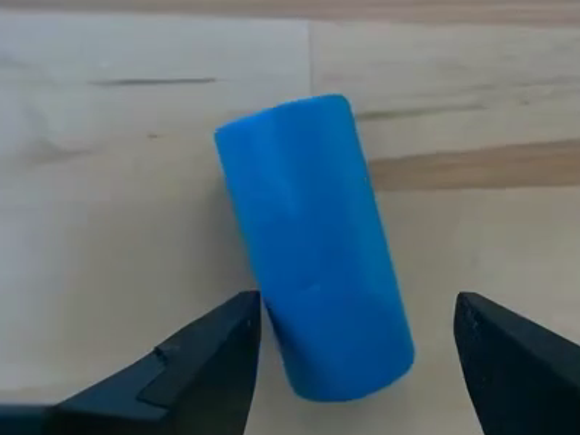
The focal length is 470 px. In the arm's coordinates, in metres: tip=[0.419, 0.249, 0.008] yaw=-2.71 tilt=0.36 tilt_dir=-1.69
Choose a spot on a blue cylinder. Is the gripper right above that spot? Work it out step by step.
Blue cylinder: pixel (313, 245)
Going straight down, the gripper lands at: (366, 316)
Gap right in the image ≈ -0.014 m
Gap up in the image ≈ 0.017 m
Image right, in the arm's axes = (cos(yaw), sin(yaw)) = (cos(-2.71), sin(-2.71)) = (-0.908, -0.418)
Image up, in the arm's axes = (-sin(yaw), cos(yaw)) = (0.418, -0.908)
Move = gap right × image right + gap up × image up = -0.014 × (-0.908, -0.418) + 0.017 × (0.418, -0.908) = (0.020, -0.010) m
Target = tip + move = (0.419, 0.249) + (0.020, -0.010) = (0.439, 0.239) m
Distance to move = √(0.020² + (-0.010)²) = 0.022 m
Lined up (within 0.02 m)? 0.022 ≥ 0.02, so no
